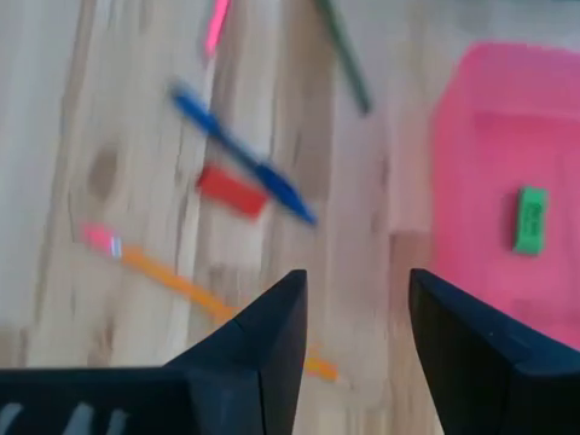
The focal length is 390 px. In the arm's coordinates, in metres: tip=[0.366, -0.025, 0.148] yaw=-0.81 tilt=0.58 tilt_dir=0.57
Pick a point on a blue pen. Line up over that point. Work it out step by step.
Blue pen: pixel (189, 104)
Going straight down, the gripper lands at: (314, 295)
Offset right in the picture ~ -0.090 m
Offset up in the picture ~ 0.133 m
Picture right, in the arm's axes = (cos(yaw), sin(yaw)) = (cos(-0.81), sin(-0.81)) = (0.689, -0.724)
Picture up, in the arm's axes = (-sin(yaw), cos(yaw)) = (0.724, 0.689)
Move = offset right * picture right + offset up * picture up = -0.090 * (0.689, -0.724) + 0.133 * (0.724, 0.689) = (0.034, 0.157) m
Goal = tip + move = (0.366, -0.025) + (0.034, 0.157) = (0.400, 0.132) m
Length of the move = sqrt(0.034**2 + 0.157**2) = 0.161 m
Lined up already (within 0.02 m)? 0.161 >= 0.02, so no
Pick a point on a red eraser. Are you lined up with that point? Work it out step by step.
Red eraser: pixel (220, 187)
Going straight down, the gripper lands at: (314, 295)
Offset right in the picture ~ -0.065 m
Offset up in the picture ~ 0.071 m
Picture right, in the arm's axes = (cos(yaw), sin(yaw)) = (cos(-0.81), sin(-0.81)) = (0.689, -0.724)
Picture up, in the arm's axes = (-sin(yaw), cos(yaw)) = (0.724, 0.689)
Move = offset right * picture right + offset up * picture up = -0.065 * (0.689, -0.724) + 0.071 * (0.724, 0.689) = (0.007, 0.096) m
Goal = tip + move = (0.366, -0.025) + (0.007, 0.096) = (0.373, 0.071) m
Length of the move = sqrt(0.007**2 + 0.096**2) = 0.096 m
Lined up (within 0.02 m)? 0.096 >= 0.02, so no
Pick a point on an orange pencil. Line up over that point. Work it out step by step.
Orange pencil: pixel (105, 242)
Going straight down, the gripper lands at: (314, 295)
Offset right in the picture ~ -0.136 m
Offset up in the picture ~ 0.033 m
Picture right, in the arm's axes = (cos(yaw), sin(yaw)) = (cos(-0.81), sin(-0.81)) = (0.689, -0.724)
Picture up, in the arm's axes = (-sin(yaw), cos(yaw)) = (0.724, 0.689)
Move = offset right * picture right + offset up * picture up = -0.136 * (0.689, -0.724) + 0.033 * (0.724, 0.689) = (-0.070, 0.121) m
Goal = tip + move = (0.366, -0.025) + (-0.070, 0.121) = (0.296, 0.096) m
Length of the move = sqrt((-0.070)**2 + 0.121**2) = 0.140 m
Lined up already (within 0.02 m)? 0.140 >= 0.02, so no
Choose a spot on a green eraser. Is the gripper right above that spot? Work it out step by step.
Green eraser: pixel (532, 203)
Going straight down, the gripper lands at: (314, 295)
Offset right in the picture ~ 0.160 m
Offset up in the picture ~ 0.067 m
Picture right, in the arm's axes = (cos(yaw), sin(yaw)) = (cos(-0.81), sin(-0.81)) = (0.689, -0.724)
Picture up, in the arm's axes = (-sin(yaw), cos(yaw)) = (0.724, 0.689)
Move = offset right * picture right + offset up * picture up = 0.160 * (0.689, -0.724) + 0.067 * (0.724, 0.689) = (0.159, -0.070) m
Goal = tip + move = (0.366, -0.025) + (0.159, -0.070) = (0.525, -0.095) m
Length of the move = sqrt(0.159**2 + (-0.070)**2) = 0.174 m
Lined up (within 0.02 m)? 0.174 >= 0.02, so no
